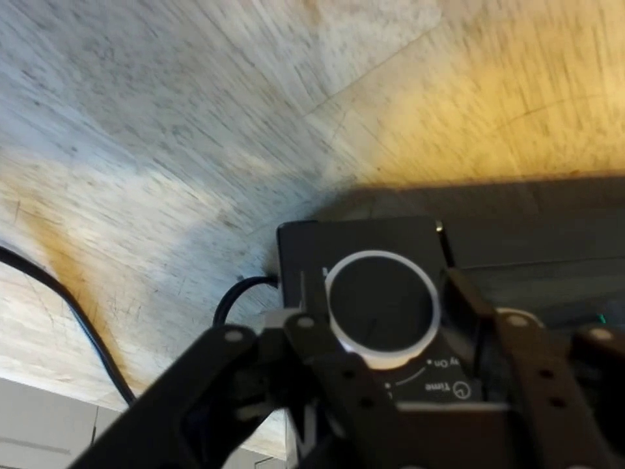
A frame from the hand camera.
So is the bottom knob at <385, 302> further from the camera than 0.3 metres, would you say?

no

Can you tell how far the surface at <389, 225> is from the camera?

About 0.220 metres.

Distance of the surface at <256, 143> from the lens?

About 0.213 metres from the camera.

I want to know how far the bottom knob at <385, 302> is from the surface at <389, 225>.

roughly 0.050 metres

